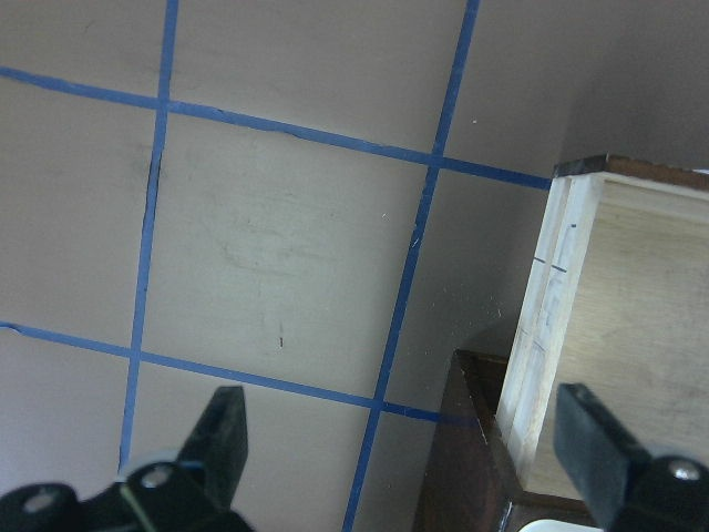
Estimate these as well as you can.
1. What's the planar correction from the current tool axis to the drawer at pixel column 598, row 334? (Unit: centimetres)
Move 13.5cm to the right and 4.1cm down.
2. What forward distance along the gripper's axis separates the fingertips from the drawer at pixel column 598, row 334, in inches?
Close to 6.7in.
